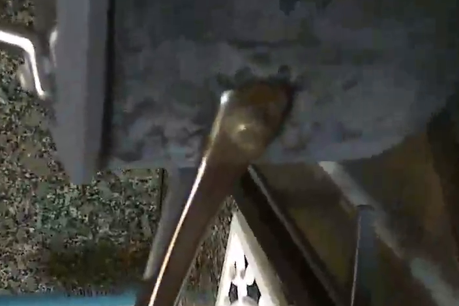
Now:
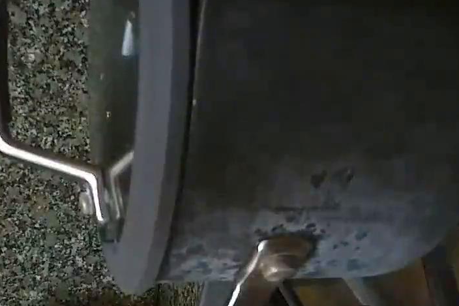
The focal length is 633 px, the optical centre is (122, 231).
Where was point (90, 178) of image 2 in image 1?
[26, 45]
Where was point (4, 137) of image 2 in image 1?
out of view
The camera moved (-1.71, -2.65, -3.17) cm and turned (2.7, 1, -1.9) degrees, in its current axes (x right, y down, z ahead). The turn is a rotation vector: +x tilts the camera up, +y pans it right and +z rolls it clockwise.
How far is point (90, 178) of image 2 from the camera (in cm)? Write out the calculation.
In image 1: (26, 45)
Lens distortion: small
Without the rotation = (26, 45) rotated by (-2.7, -1, 1.9) degrees = (22, 73)
Parallax in y = 73 - 178 = -105 px
Pixels from centre = 73 - 231 = -158 px
Depth = (focal length · move down - pixels from centre · move ahead) / parallax = (633 · (-2.65) - (-158) · (-3.17)) / (-105) = (-1677.45 - 500.86) / (-105) = -2178.31 / (-105) = 20.7 cm
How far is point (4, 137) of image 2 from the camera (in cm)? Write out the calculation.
In image 1: out of view, so can't triangulate
Estimated depth ≈ 20.2 cm
